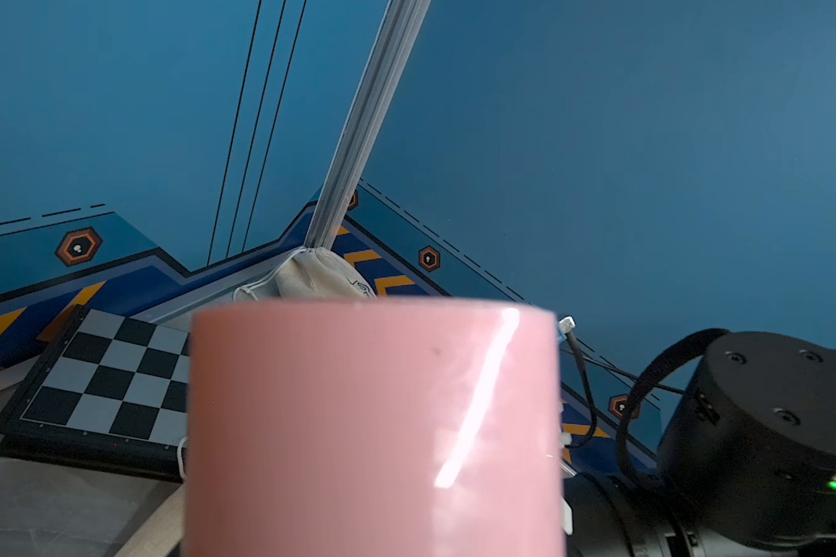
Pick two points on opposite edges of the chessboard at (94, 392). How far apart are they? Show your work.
True span: about 16.1 cm
Edges: (83, 466), (106, 313)
Span in the image = sqrt((106 - 83)^2 + (466 - 313)^2) = 155 px
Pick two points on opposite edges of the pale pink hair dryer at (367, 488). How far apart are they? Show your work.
True span: about 6.4 cm
Edges: (185, 488), (560, 488)
Span in the image = 560 - 185 = 375 px
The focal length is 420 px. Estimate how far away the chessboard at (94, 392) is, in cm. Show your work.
Distance = focal length * true span / span in the image = 420 * 16.1 / 155 = 43.6 cm
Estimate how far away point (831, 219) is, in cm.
49.2
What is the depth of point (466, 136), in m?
0.674
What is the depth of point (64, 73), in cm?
34.3
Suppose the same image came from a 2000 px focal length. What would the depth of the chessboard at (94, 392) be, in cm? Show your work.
Distance = focal length * true span / span in the image = 2000 * 16.1 / 155 = 207.7 cm
